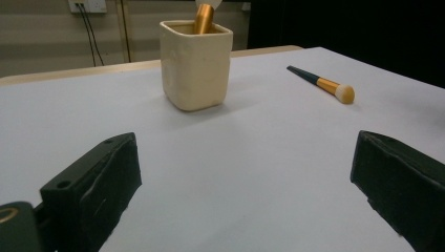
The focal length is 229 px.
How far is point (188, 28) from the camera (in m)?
0.337
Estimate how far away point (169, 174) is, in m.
0.231
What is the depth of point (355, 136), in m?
0.321
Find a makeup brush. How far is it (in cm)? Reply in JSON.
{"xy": [203, 17], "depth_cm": 31.8}
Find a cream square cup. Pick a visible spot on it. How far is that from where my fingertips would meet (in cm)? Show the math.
Where the fingertips would meet: at (242, 141), depth ≈ 11.4 cm
Cream square cup: at (195, 64), depth ≈ 28.7 cm
Forward = object depth − fingertip depth = 28.7 − 11.4 = 17.3 cm
Right of the fingertips ≈ -4.4 cm
Down from the fingertips ≈ -8.5 cm
Total distance = √(forward² + right² + down²) = √(17.3² + (-4.4)² + (-8.5)²) = 19.8 cm
